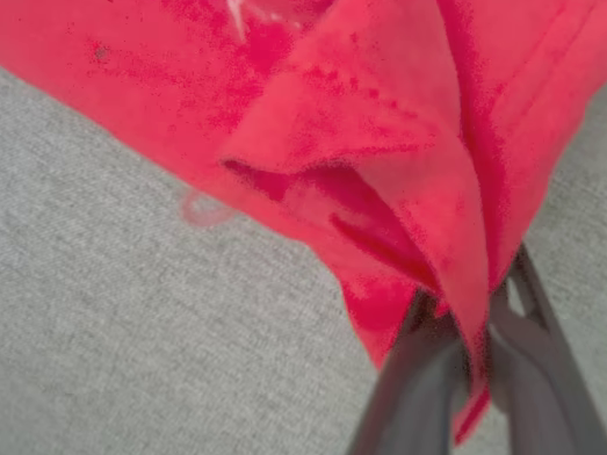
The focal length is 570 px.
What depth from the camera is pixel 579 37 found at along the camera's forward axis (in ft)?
0.424

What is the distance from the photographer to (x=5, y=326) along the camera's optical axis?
0.202 m

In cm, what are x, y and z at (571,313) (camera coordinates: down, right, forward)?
(2.3, 6.9, 13.8)

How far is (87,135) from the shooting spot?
0.181 m

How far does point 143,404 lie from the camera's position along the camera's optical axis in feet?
0.615

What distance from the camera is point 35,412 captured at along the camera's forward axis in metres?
0.205

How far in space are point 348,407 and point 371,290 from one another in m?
0.038

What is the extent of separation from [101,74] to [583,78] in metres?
0.129

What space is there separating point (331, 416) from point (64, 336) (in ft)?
0.275

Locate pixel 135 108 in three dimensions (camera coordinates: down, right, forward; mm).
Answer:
(-32, -44, 170)

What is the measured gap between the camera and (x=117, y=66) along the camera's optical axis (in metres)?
0.170

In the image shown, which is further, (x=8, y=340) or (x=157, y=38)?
(x=8, y=340)

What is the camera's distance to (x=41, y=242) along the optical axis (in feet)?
0.628

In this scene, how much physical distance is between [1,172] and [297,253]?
0.093 meters

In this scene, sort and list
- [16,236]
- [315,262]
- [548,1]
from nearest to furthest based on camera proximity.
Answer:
1. [548,1]
2. [315,262]
3. [16,236]

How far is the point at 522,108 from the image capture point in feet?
0.439

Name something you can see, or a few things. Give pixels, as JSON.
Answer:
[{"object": "bunched red cloth", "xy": [382, 91]}]

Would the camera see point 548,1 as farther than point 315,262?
No
